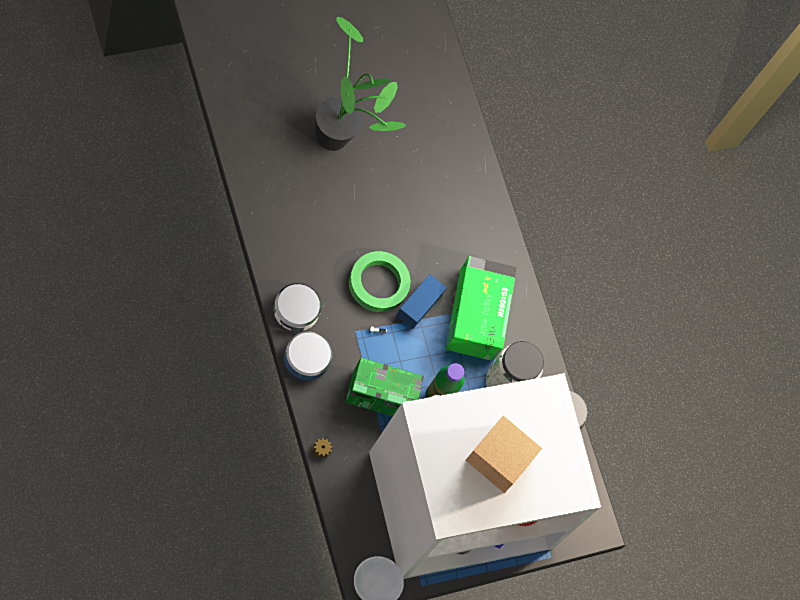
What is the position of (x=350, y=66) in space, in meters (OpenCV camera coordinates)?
(-0.096, -0.452, 4.045)

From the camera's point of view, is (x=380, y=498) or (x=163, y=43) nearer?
(x=380, y=498)

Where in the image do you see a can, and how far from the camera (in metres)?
(297, 307), 3.813 metres

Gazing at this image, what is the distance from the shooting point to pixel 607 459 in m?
4.851

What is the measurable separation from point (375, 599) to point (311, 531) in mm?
980

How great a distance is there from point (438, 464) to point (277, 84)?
0.913m

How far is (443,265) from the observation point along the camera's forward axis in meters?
3.939

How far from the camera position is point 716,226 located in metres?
5.119

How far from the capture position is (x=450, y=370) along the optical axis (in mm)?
3713

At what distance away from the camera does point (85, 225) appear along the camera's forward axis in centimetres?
479.4

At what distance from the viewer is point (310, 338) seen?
3797 mm

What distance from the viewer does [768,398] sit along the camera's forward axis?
498.7cm

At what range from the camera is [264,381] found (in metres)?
4.750

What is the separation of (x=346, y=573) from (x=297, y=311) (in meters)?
0.486

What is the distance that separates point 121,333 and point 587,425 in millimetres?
1098

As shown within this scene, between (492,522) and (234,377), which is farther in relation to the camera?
(234,377)

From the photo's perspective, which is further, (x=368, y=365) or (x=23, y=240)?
(x=23, y=240)

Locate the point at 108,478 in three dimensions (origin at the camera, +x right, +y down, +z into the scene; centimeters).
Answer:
(-64.2, 39.3, 460.1)
